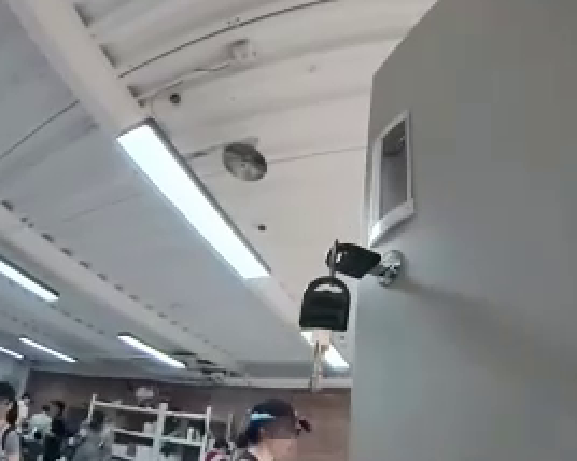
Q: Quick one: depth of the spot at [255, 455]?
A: around 121.2 centimetres
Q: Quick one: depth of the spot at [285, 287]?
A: around 308.8 centimetres
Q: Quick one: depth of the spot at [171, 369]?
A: around 519.0 centimetres
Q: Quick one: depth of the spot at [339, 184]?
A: around 195.6 centimetres
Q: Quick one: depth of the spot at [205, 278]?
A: around 321.2 centimetres
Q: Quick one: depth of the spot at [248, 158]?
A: around 142.4 centimetres
